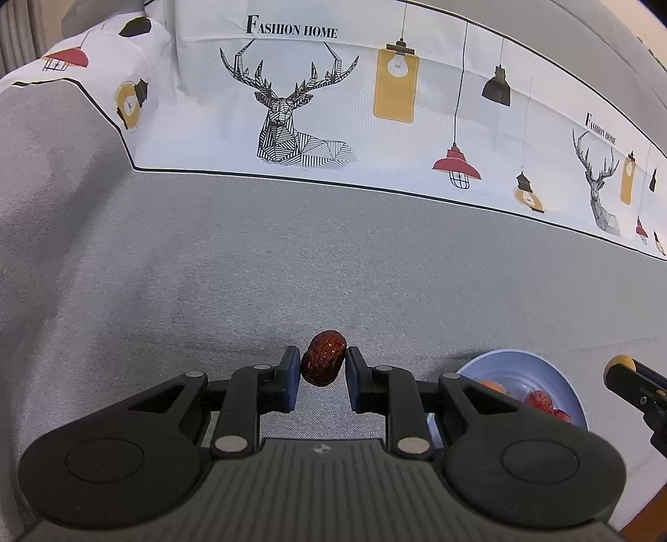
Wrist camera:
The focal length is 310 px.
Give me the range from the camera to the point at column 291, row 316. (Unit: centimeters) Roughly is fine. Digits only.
25
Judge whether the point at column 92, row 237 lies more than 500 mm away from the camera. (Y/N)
N
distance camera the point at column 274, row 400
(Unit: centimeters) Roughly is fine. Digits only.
10
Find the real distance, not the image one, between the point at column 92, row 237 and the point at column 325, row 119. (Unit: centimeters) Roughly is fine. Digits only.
32
